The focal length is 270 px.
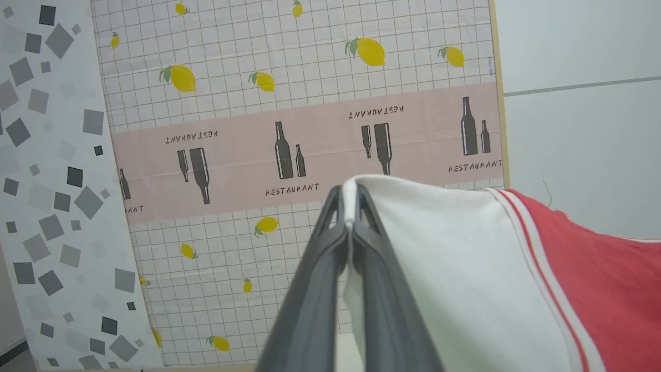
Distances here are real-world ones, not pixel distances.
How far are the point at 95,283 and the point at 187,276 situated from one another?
1.114 feet

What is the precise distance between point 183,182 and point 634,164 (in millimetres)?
1684

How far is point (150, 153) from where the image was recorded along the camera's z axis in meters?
0.859

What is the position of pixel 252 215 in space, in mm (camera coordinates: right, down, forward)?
(-253, 93, 883)

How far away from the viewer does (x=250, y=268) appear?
0.914 meters

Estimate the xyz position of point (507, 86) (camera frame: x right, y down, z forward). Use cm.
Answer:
(65.6, -36.7, 95.5)

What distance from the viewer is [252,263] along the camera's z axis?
2.988 feet

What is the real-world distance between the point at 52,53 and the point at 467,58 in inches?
51.13

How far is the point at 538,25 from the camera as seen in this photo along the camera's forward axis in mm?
917

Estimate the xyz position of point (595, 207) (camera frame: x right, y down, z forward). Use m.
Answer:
(1.056, 0.089, 1.016)

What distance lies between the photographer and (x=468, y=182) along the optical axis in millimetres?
845

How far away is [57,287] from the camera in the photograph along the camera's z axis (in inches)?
37.49

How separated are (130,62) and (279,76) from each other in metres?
0.469

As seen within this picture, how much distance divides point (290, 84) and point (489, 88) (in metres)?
0.616

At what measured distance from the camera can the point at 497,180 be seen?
0.837 m

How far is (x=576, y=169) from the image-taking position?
0.998 m

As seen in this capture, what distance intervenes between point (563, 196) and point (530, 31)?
2.103ft

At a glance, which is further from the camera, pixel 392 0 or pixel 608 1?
pixel 608 1

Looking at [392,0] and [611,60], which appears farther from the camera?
[611,60]

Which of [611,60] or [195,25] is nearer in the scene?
[195,25]

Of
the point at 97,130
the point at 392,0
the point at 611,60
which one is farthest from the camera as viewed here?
the point at 611,60

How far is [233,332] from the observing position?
95.5cm

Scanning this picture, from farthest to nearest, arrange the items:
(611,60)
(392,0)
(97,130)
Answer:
(611,60) > (97,130) > (392,0)
